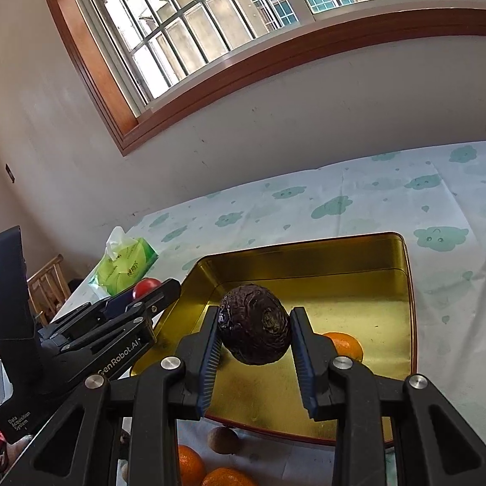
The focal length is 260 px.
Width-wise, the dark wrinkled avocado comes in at 3.7 cm.
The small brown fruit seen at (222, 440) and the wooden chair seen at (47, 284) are 142.6 cm apart.
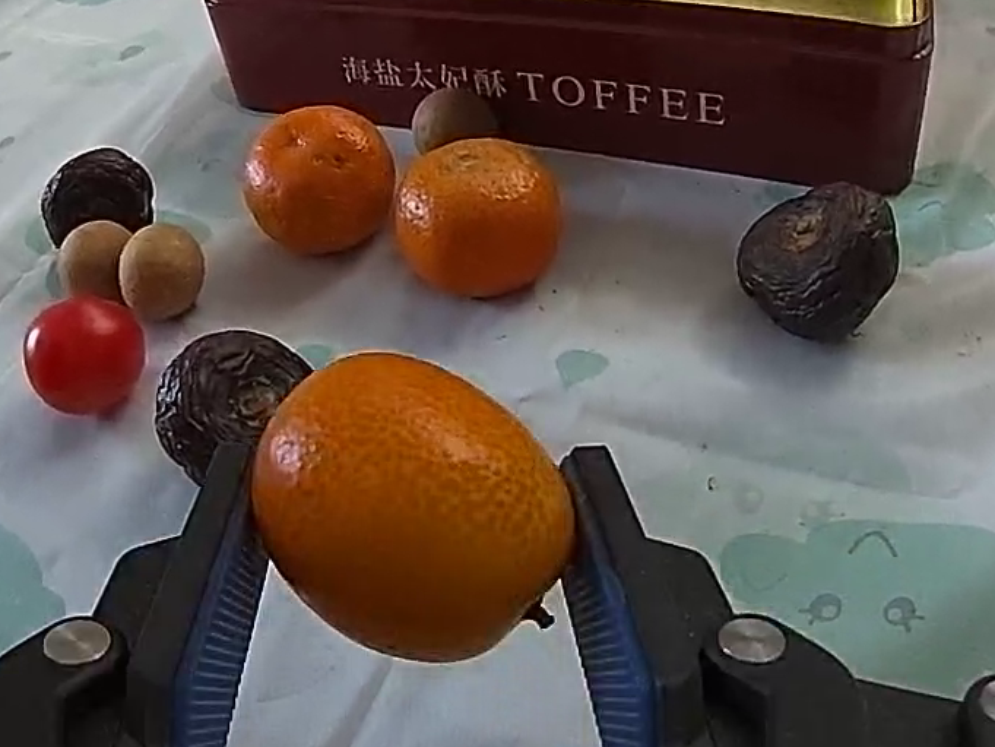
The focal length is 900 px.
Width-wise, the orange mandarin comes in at 3.8 cm.
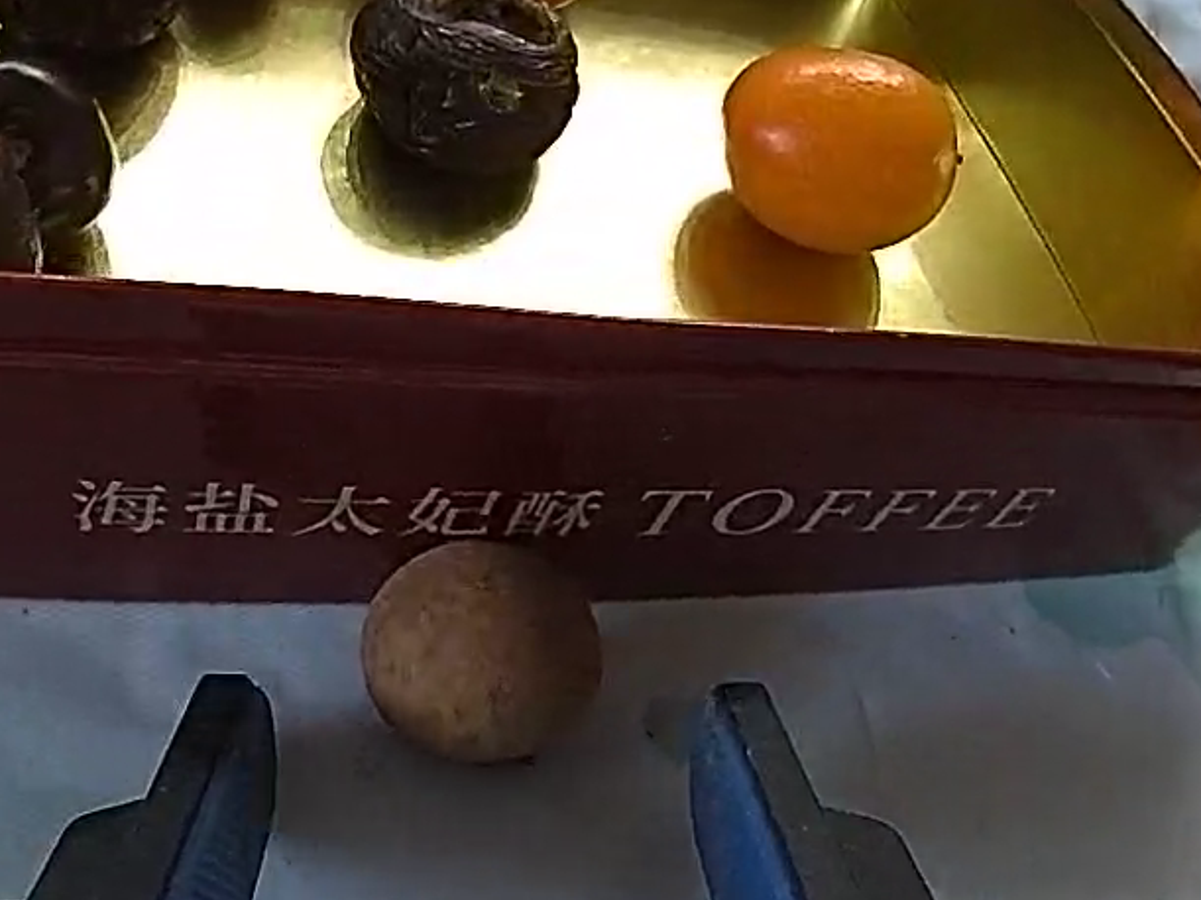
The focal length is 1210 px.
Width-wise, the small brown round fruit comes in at 2.5 cm.
